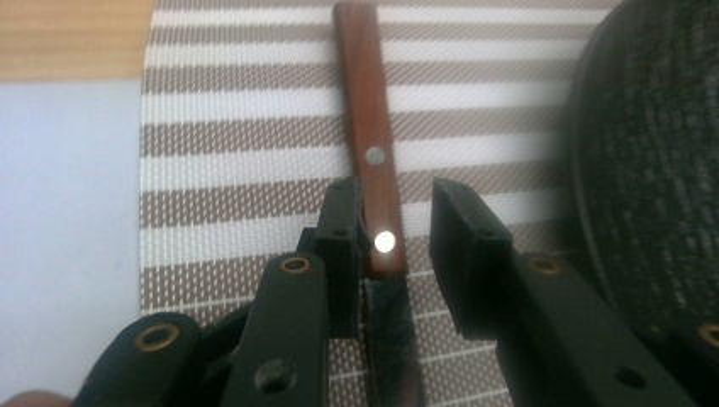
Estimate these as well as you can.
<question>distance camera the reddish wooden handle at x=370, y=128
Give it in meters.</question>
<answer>0.106</answer>
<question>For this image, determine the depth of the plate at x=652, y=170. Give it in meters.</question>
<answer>0.129</answer>
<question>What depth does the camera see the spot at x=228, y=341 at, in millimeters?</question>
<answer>62</answer>
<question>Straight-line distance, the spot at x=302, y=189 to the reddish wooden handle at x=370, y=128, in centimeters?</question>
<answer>3.0</answer>
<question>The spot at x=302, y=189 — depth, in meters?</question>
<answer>0.119</answer>
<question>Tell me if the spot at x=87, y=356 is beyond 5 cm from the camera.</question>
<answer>Yes.</answer>
